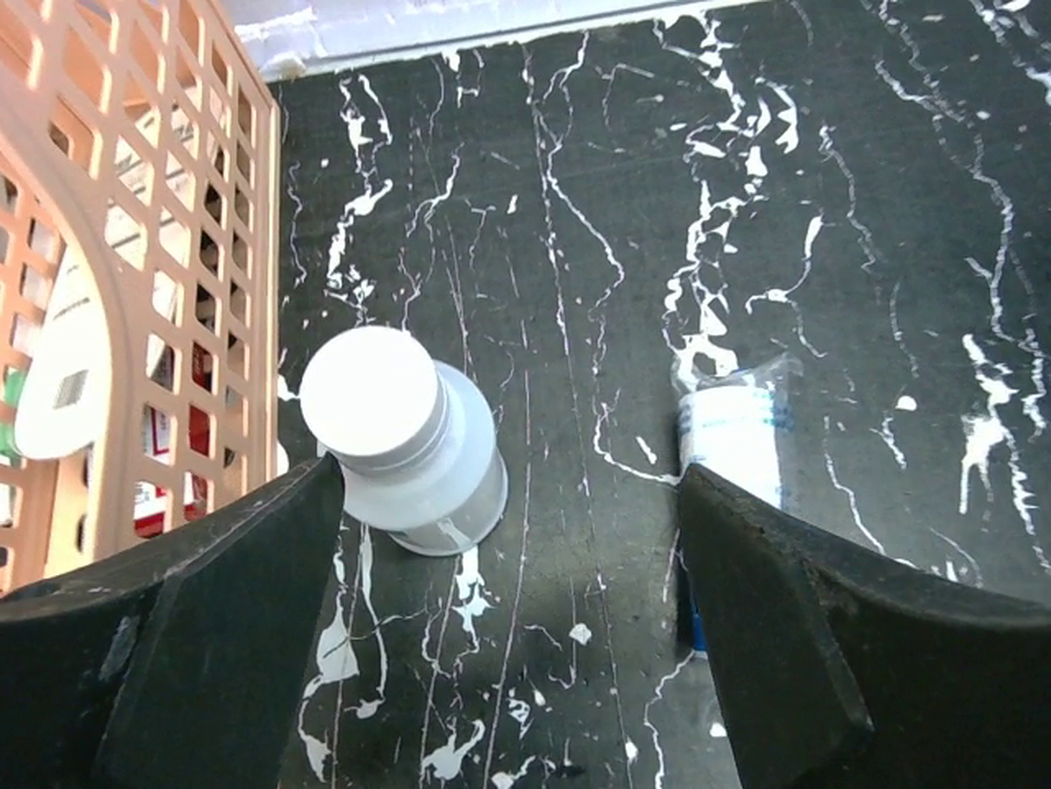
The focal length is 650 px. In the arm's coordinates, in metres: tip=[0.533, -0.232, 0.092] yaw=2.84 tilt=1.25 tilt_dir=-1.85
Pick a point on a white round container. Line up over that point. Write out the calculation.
White round container: at (406, 426)
Going straight down, the gripper lands at: (524, 536)
Error right in the image ~ -0.019 m
Error up in the image ~ 0.006 m
Image right, in the arm's axes = (cos(yaw), sin(yaw)) = (cos(2.84), sin(2.84)) = (-0.955, 0.297)
Image up, in the arm's axes = (-sin(yaw), cos(yaw)) = (-0.297, -0.955)
Move = error right * image right + error up * image up = -0.019 * (-0.955, 0.297) + 0.006 * (-0.297, -0.955) = (0.016, -0.011) m
New position = tip + move = (0.533, -0.232) + (0.016, -0.011) = (0.549, -0.243) m
Length of the move = sqrt(0.016**2 + (-0.011)**2) = 0.019 m
Lined up already (within 0.02 m)? 0.019 < 0.02, so yes
